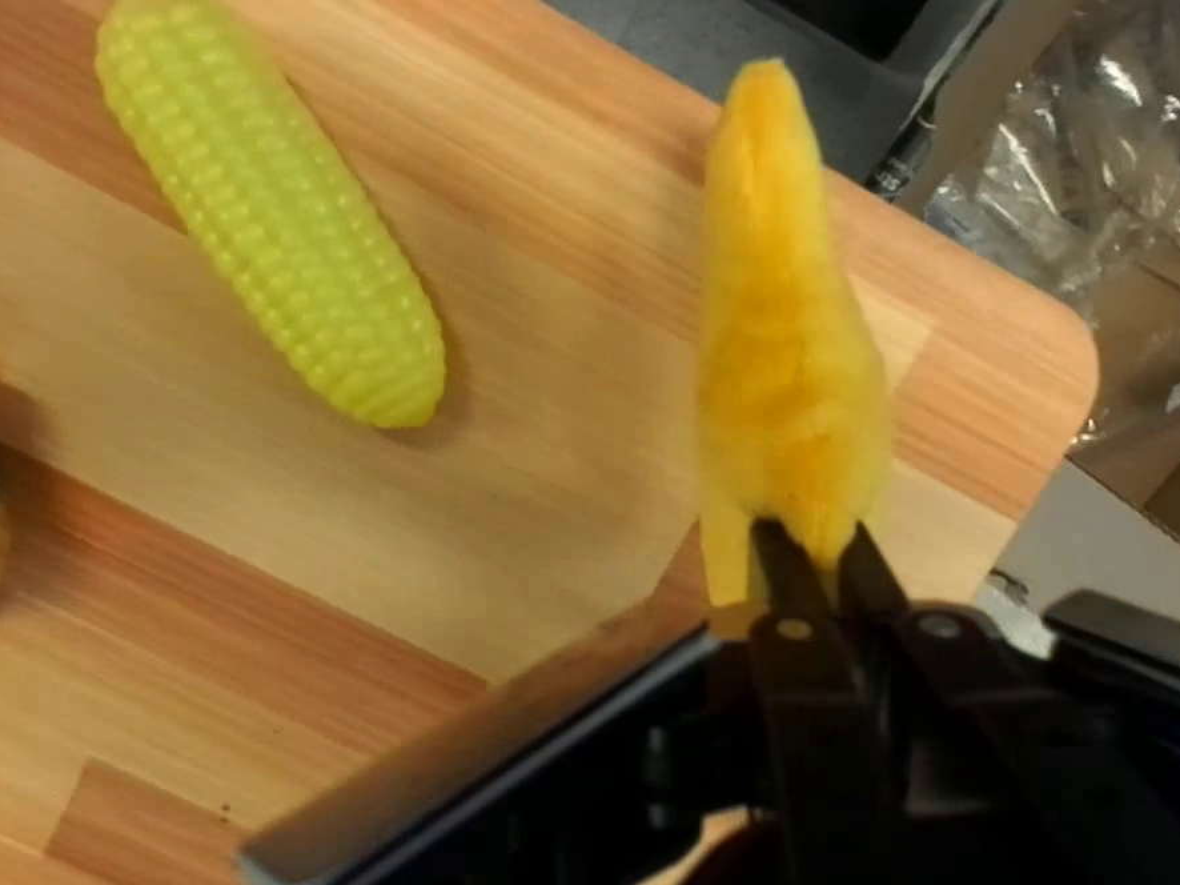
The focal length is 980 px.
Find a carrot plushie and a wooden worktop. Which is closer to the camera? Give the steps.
Carrot plushie: pixel (789, 347), depth ≈ 16.4 cm
Wooden worktop: pixel (565, 493), depth ≈ 21.8 cm
Comparison: 16.4 < 21.8
Closer to the camera: carrot plushie
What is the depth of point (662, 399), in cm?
21.4
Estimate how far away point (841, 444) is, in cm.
16.0
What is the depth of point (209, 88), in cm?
17.5
